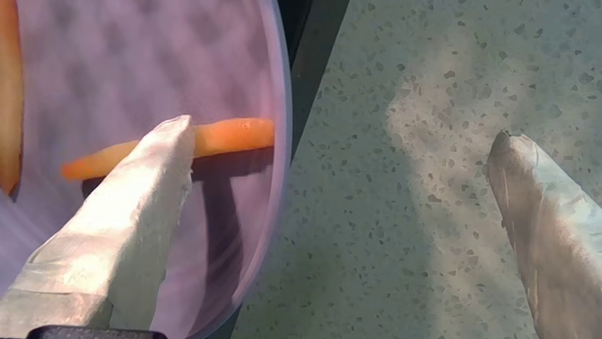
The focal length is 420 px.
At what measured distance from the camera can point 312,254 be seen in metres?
0.20

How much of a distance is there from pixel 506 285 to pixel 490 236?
0.02 m

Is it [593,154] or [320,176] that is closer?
[593,154]

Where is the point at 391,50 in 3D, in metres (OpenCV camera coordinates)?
(0.035, -0.046, 0.162)

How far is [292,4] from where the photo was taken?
0.14m

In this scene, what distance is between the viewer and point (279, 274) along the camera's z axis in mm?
214

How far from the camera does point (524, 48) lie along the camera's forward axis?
14.4cm

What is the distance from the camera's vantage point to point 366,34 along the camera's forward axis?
164mm

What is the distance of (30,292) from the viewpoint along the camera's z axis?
0.07 m

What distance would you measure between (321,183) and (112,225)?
11.6 centimetres

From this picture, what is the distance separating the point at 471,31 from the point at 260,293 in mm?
160

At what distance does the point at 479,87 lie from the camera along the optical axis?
6.05 inches

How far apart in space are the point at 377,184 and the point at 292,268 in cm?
6.4

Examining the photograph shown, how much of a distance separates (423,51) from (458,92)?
0.02 metres

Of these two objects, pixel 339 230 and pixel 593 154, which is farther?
pixel 339 230

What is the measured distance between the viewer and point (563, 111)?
145 mm

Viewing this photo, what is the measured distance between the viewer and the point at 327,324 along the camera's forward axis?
213 millimetres

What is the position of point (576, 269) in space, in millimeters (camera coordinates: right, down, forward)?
(55, 20, 83)

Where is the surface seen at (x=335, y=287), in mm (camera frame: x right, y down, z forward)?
(17, 57, 204)
